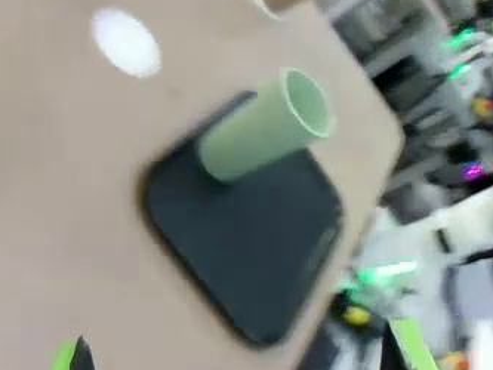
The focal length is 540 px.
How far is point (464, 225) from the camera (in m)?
0.980
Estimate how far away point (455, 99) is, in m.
2.312
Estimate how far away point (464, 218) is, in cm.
98.3
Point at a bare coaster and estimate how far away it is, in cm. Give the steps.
Position in the image: (125, 42)
Edges: (95, 12), (156, 72)
Size in the image = √((156 − 95)² + (72 − 12)²) = 86 px
Real size ≈ 11.2 cm
Distance = focal length × real size ÷ size in the image = 540 × 11.2 ÷ 86 = 70.3 cm
